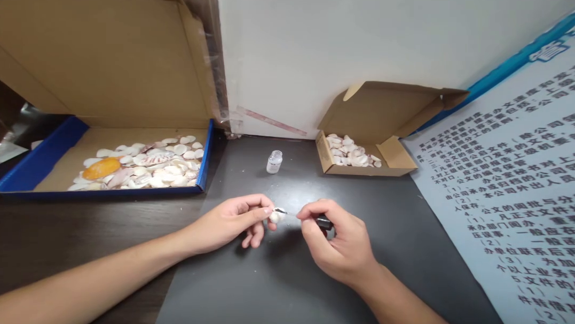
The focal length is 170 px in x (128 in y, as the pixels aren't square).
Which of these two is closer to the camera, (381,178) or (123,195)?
(123,195)

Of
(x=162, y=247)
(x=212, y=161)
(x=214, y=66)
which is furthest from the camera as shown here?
(x=212, y=161)

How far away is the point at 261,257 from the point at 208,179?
184mm

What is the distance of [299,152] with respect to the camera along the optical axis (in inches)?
14.89

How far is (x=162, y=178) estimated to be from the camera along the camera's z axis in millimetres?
241

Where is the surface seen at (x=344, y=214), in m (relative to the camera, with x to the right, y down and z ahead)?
(0.056, 0.068, 0.169)

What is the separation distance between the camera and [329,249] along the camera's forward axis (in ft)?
0.530

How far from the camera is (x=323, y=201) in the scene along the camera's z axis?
0.174 m

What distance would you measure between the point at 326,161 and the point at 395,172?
157 millimetres

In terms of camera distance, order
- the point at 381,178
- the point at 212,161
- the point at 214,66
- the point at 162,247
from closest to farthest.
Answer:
the point at 162,247 → the point at 214,66 → the point at 212,161 → the point at 381,178

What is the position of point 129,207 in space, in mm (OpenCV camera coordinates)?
(-243, 93, 234)

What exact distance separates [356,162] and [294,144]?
0.140 meters

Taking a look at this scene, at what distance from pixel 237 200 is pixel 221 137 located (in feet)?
0.746

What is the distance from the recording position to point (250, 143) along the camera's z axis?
1.217 feet

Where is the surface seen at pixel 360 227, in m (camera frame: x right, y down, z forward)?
(0.072, 0.085, 0.171)

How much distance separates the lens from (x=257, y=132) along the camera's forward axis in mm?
369

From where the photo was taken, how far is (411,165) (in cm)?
36.0

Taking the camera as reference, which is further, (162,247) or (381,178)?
(381,178)

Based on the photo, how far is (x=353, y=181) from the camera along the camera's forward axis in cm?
34.7

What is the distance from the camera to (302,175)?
0.338 m

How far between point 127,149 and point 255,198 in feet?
0.938

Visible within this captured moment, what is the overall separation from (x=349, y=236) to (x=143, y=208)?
290 mm

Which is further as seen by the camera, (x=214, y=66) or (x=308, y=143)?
(x=308, y=143)
